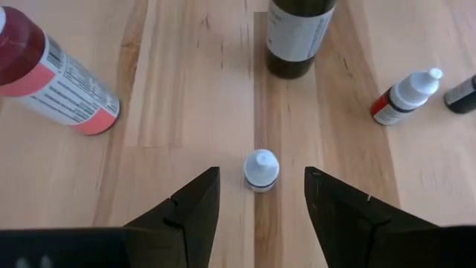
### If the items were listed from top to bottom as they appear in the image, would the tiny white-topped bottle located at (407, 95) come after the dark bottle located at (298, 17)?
yes

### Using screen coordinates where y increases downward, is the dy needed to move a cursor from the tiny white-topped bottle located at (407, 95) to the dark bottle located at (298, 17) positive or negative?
negative

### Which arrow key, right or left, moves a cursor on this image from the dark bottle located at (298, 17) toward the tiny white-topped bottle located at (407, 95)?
right

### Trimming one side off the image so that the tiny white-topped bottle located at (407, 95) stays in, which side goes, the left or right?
left

